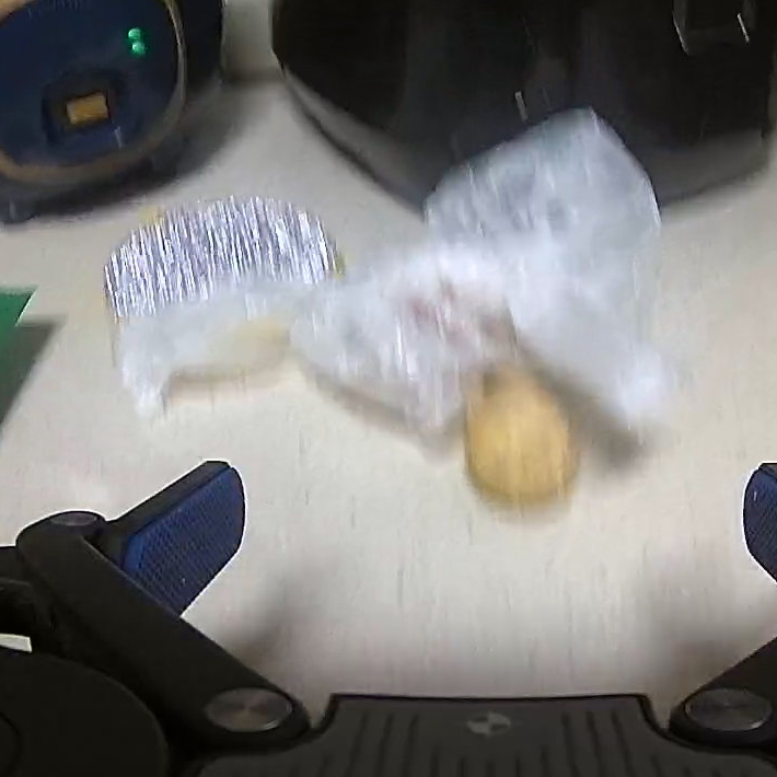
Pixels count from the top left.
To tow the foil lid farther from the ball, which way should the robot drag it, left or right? Left
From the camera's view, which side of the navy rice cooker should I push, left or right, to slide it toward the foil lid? Left
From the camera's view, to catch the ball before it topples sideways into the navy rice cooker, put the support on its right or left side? Left
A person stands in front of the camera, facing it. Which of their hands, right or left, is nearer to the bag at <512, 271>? Left
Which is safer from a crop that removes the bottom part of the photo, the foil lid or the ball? The foil lid
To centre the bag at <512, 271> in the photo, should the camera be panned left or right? Right
